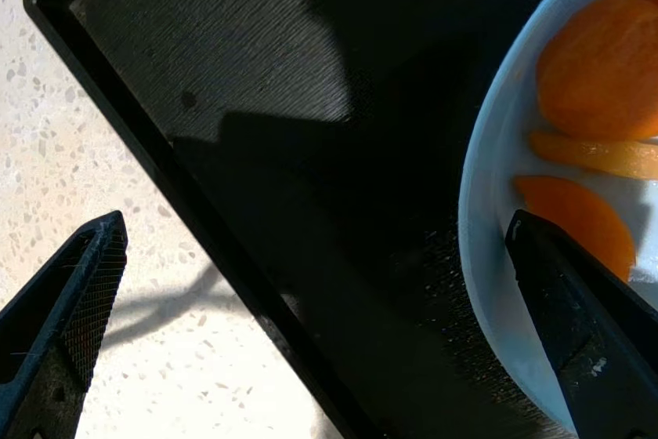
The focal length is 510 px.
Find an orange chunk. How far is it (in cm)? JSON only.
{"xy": [560, 200], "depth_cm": 13.2}
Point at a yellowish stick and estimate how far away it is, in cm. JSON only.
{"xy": [640, 161], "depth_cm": 12.5}
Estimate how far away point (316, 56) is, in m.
0.151
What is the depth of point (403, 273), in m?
0.165
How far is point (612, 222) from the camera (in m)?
0.132
